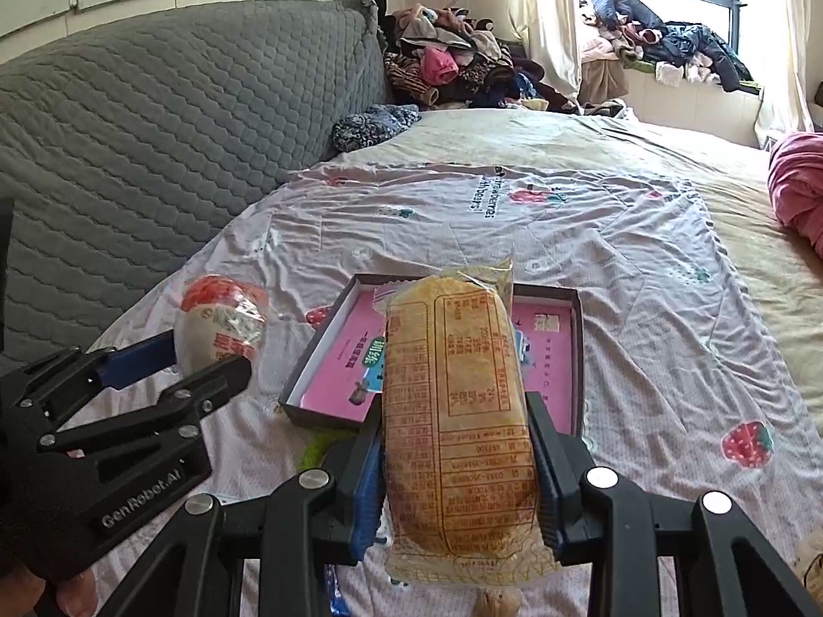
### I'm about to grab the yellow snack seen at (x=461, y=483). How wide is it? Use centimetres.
3.6 cm

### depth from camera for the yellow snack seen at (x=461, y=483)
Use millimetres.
85 mm

